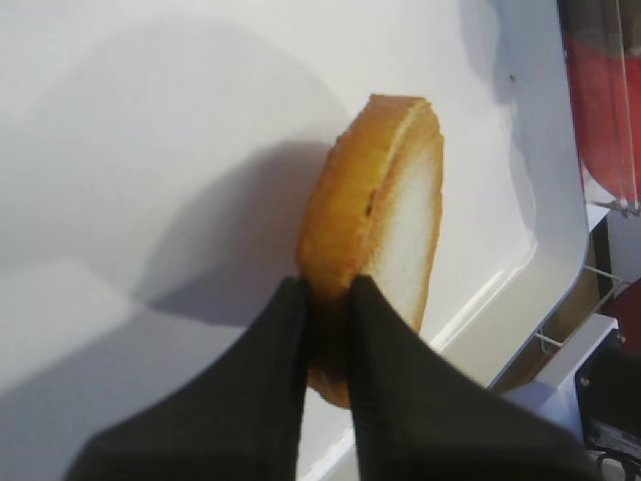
1. The spot at column 448, row 335 is it farther from camera than the spot at column 146, row 269? Write 1 for yes and 0 for no.
1
2. Measure the straight-line distance from the spot at column 486, row 30 to the spot at column 61, row 356.
23cm
3. When you look at this picture and think about how far things are from the camera, which would you say is nearer, the spot at column 109, row 78 or the spot at column 535, row 102?
the spot at column 109, row 78
4. What's the range from the camera to the spot at column 486, row 30?
24cm
5. Which object lies further away from the lens, the spot at column 205, row 283 or the spot at column 61, row 356?
the spot at column 205, row 283
6. From the spot at column 109, row 78, how far is the spot at column 205, row 283?
7cm
7. Measure the spot at column 448, row 335 to the spot at column 146, row 269, straight line.
16cm
